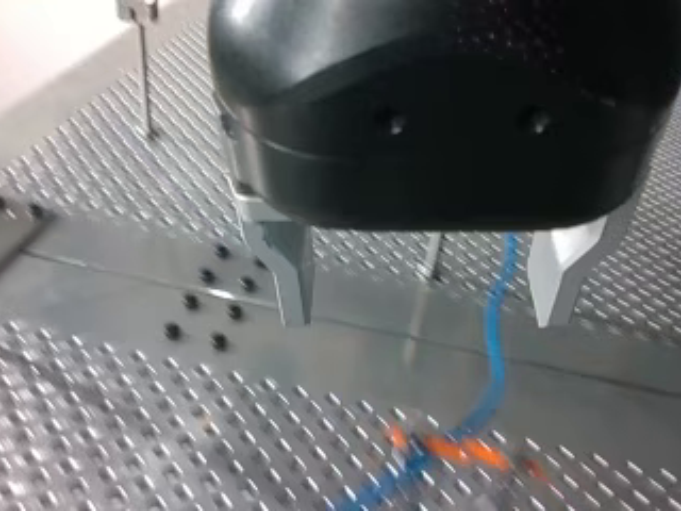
the surface at column 158, row 369 depth (from camera):
39 centimetres
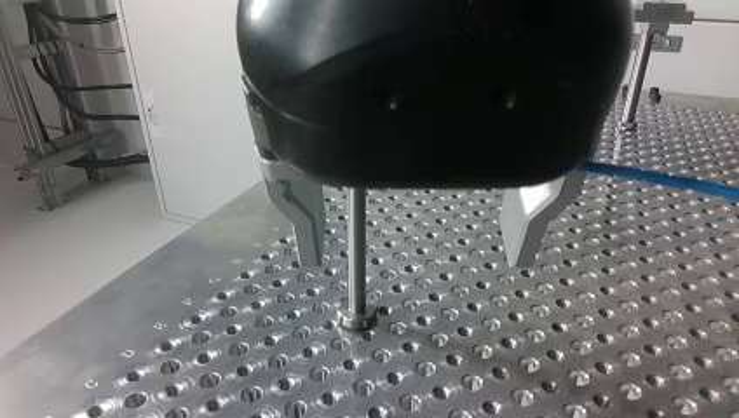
the surface at column 67, row 46 depth (from camera):
175 centimetres
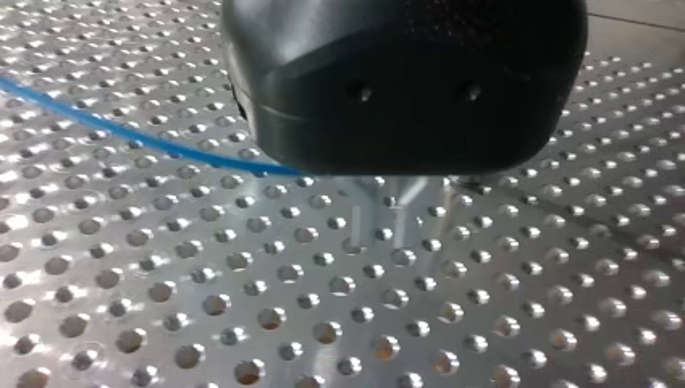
the surface at column 86, row 101 depth (from camera):
25 centimetres
